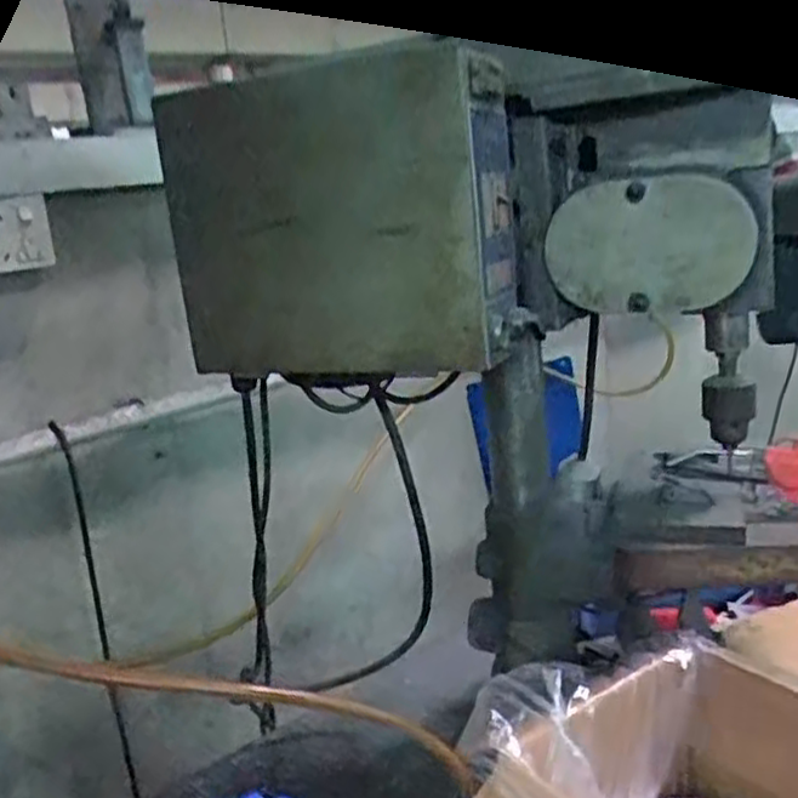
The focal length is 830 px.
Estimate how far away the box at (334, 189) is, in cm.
76.4
